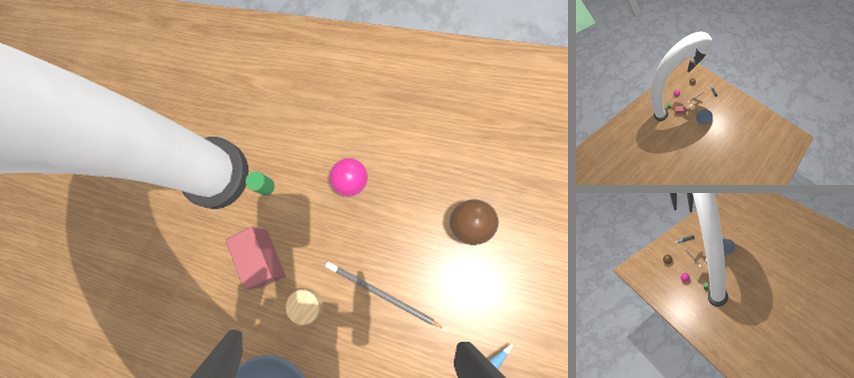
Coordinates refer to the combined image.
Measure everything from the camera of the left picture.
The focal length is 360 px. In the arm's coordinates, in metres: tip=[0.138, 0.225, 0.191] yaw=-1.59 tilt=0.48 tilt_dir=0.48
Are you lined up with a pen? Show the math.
Pen: at (383, 295)
Spot straight below the gripper: (392, 289)
Gap right in the image ≈ -0.010 m
Gap up in the image ≈ -0.006 m
Image right, in the arm's axes = (cos(yaw), sin(yaw)) = (cos(-1.59), sin(-1.59)) = (-0.019, -1.000)
Image up, in the arm's axes = (-sin(yaw), cos(yaw)) = (1.000, -0.019)
Move = gap right × image right + gap up × image up = -0.010 × (-0.019, -1.000) + (-0.006) × (1.000, -0.019) = (-0.006, 0.010) m
New position = tip + move = (0.138, 0.225) + (-0.006, 0.010) = (0.132, 0.235) m
Length of the move = √((-0.006)² + 0.010²) = 0.012 m
Lined up (within 0.02 m)? 0.012 < 0.02, so yes
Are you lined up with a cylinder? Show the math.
Cylinder: at (304, 306)
Spot straight below the gripper: (392, 289)
Gap right in the image ≈ -0.096 m
Gap up in the image ≈ -0.024 m
Image right, in the arm's axes = (cos(yaw), sin(yaw)) = (cos(-1.59), sin(-1.59)) = (-0.019, -1.000)
Image up, in the arm's axes = (-sin(yaw), cos(yaw)) = (1.000, -0.019)
Move = gap right × image right + gap up × image up = -0.096 × (-0.019, -1.000) + (-0.024) × (1.000, -0.019) = (-0.022, 0.096) m
New position = tip + move = (0.138, 0.225) + (-0.022, 0.096) = (0.116, 0.321) m
Length of the move = √((-0.022)² + 0.096²) = 0.098 m
Lined up (within 0.02 m)? 0.098 ≥ 0.02, so no
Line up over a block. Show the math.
Block: at (255, 258)
Spot straight below the gripper: (392, 289)
Gap right in the image ≈ -0.146 m
Gap up in the image ≈ 0.027 m
Image right, in the arm's axes = (cos(yaw), sin(yaw)) = (cos(-1.59), sin(-1.59)) = (-0.019, -1.000)
Image up, in the arm's axes = (-sin(yaw), cos(yaw)) = (1.000, -0.019)
Move = gap right × image right + gap up × image up = -0.146 × (-0.019, -1.000) + 0.027 × (1.000, -0.019) = (0.030, 0.145) m
New position = tip + move = (0.138, 0.225) + (0.030, 0.145) = (0.168, 0.370) m
Length of the move = √(0.030² + 0.145²) = 0.148 m
Lined up before moving (within 0.02 m)? 0.148 ≥ 0.02, so no
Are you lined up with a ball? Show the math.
Ball: at (473, 221)
Spot straight below the gripper: (392, 289)
Gap right in the image ≈ 0.076 m
Gap up in the image ≈ 0.073 m
Image right, in the arm's axes = (cos(yaw), sin(yaw)) = (cos(-1.59), sin(-1.59)) = (-0.019, -1.000)
Image up, in the arm's axes = (-sin(yaw), cos(yaw)) = (1.000, -0.019)
Move = gap right × image right + gap up × image up = 0.076 × (-0.019, -1.000) + 0.073 × (1.000, -0.019) = (0.072, -0.077) m
New position = tip + move = (0.138, 0.225) + (0.072, -0.077) = (0.210, 0.148) m
Length of the move = √(0.072² + (-0.077)²) = 0.105 m
Lined up (within 0.02 m)? 0.105 ≥ 0.02, so no
